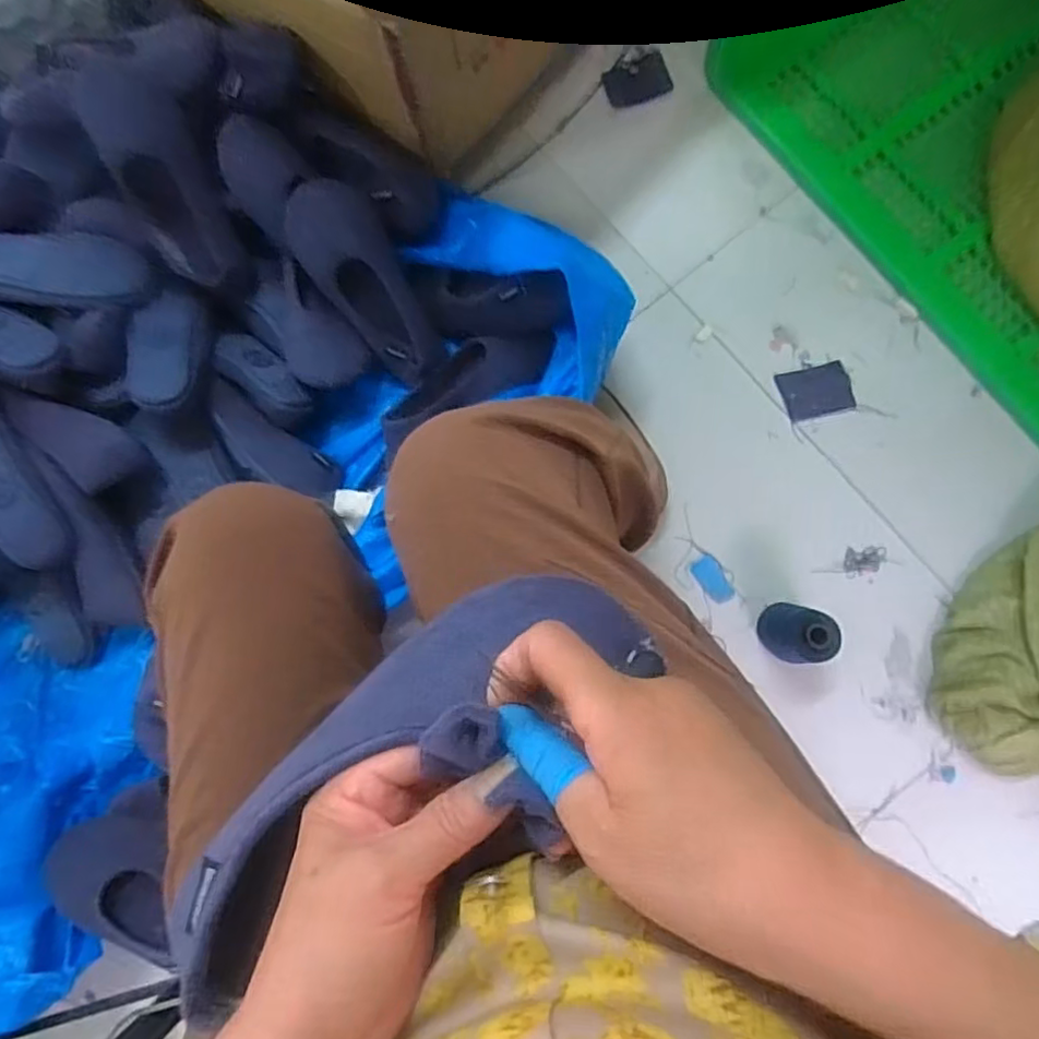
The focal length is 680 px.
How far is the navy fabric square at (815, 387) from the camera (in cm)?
80.1
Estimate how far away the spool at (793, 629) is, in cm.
71.7
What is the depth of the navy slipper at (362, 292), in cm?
79.6
